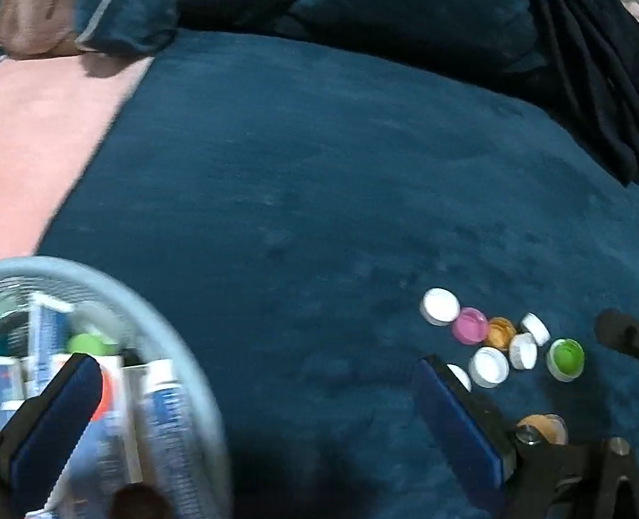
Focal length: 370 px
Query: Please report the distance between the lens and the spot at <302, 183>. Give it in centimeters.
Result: 36.7 centimeters.
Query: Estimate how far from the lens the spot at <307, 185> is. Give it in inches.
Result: 14.4 inches.
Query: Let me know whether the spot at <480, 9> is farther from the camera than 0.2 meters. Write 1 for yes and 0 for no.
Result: 1
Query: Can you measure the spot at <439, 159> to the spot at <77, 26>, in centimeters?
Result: 54.1 centimeters.
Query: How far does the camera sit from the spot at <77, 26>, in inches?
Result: 15.2 inches.
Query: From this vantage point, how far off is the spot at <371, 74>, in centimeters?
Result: 52.0 centimeters.
